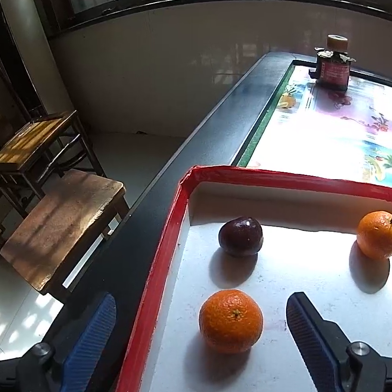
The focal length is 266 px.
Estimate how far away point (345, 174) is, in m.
0.237
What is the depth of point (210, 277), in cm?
18.1
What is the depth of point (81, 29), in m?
1.114
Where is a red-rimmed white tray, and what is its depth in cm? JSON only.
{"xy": [160, 272], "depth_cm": 16.3}
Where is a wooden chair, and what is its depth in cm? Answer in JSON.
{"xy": [22, 134], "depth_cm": 107.3}
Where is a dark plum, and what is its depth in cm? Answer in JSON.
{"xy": [241, 236], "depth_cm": 17.3}
